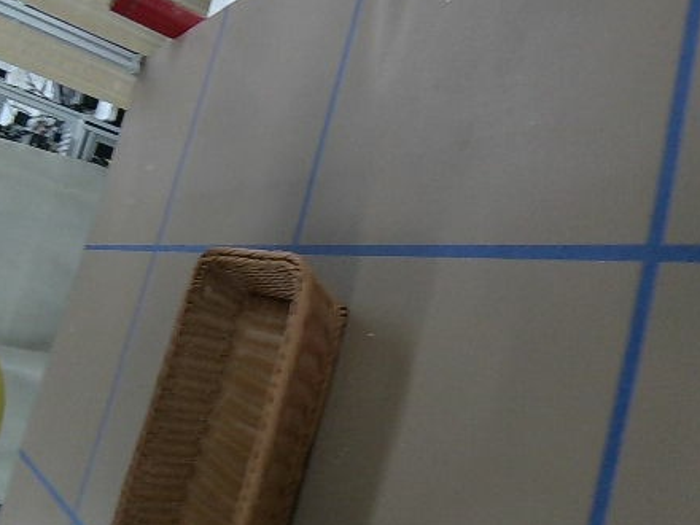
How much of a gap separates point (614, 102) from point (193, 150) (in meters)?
0.58

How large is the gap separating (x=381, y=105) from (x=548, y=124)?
189 mm

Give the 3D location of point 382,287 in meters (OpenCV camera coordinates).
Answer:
(0.025, 0.019, 0.582)

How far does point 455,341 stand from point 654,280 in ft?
0.46

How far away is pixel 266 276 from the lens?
25.45 inches

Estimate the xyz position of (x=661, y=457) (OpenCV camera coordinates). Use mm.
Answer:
(157, 99, 390)

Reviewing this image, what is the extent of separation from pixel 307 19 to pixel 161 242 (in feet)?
1.07

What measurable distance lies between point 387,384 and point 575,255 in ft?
0.56

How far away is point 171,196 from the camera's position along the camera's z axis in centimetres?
92.3

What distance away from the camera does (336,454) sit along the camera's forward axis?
1.875 feet

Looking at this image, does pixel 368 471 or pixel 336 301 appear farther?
pixel 336 301

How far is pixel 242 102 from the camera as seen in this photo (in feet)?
2.79

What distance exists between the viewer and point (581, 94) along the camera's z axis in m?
0.48

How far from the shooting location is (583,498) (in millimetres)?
415

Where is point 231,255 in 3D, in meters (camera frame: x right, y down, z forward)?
(-0.106, -0.006, 0.657)

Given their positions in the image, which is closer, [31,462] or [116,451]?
[116,451]

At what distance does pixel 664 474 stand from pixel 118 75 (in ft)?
4.70

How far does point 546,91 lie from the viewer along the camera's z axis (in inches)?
19.94

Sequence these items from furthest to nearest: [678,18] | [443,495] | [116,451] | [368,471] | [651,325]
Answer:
[116,451], [368,471], [443,495], [678,18], [651,325]

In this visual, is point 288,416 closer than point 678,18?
No

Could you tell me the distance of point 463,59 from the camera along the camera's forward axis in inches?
22.71

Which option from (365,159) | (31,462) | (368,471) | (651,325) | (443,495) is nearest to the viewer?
(651,325)

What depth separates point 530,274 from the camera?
479 millimetres
